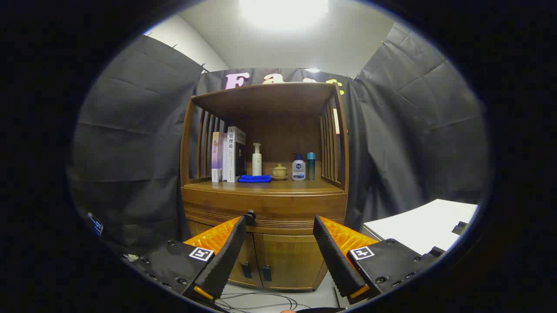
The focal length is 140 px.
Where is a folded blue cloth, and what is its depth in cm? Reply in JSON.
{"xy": [255, 179], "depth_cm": 59.5}
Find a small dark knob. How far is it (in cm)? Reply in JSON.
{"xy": [249, 215], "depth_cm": 36.7}
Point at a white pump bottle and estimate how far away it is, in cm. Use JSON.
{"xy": [257, 161], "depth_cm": 65.7}
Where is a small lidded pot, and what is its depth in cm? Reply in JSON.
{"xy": [279, 172], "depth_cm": 66.0}
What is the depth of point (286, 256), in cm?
38.4
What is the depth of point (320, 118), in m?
0.704
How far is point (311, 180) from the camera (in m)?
0.636
